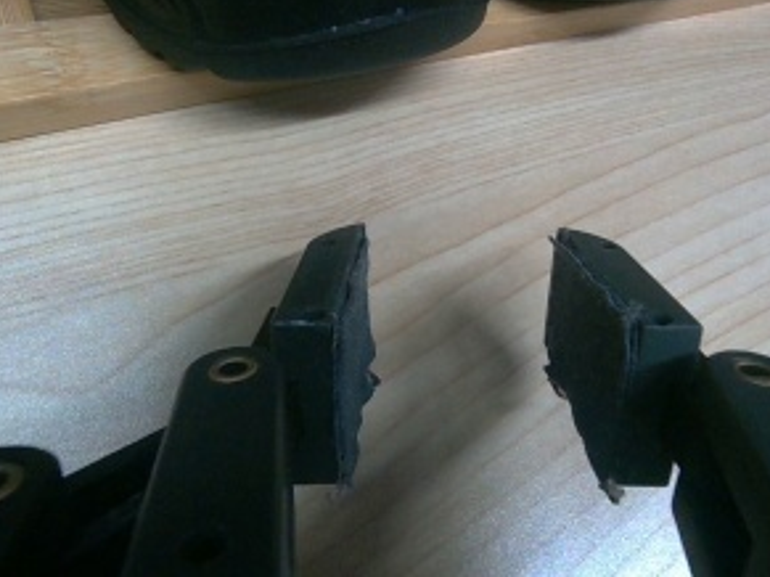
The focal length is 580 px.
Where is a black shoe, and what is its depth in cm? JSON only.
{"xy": [244, 9], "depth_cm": 9.5}
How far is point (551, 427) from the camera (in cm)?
11.0
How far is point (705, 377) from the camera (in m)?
0.068
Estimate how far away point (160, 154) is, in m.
0.119
